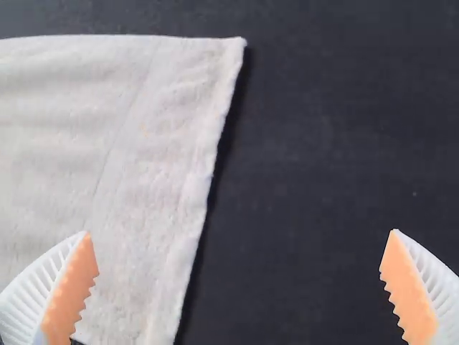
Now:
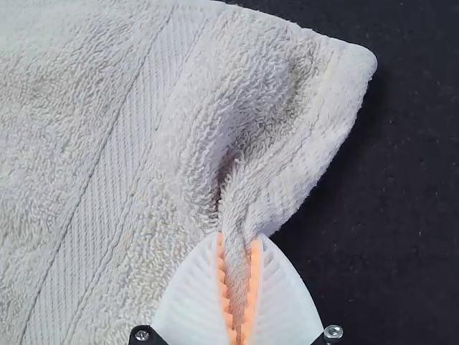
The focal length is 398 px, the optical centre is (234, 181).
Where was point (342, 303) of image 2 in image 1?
[243, 134]
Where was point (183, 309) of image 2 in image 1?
[178, 138]
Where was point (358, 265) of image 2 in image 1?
[248, 120]
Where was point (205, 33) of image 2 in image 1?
[179, 49]
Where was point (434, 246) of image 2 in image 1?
[284, 111]
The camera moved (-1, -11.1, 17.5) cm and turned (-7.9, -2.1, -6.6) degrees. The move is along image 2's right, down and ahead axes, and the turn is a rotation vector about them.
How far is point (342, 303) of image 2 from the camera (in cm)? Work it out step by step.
Match in image 1: (243, 134)
Lens distortion: too large to triangulate
Depth ≈ 11.3 cm
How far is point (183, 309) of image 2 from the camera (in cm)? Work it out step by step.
Match in image 1: (178, 138)
Lens distortion: too large to triangulate
Depth ≈ 10.8 cm
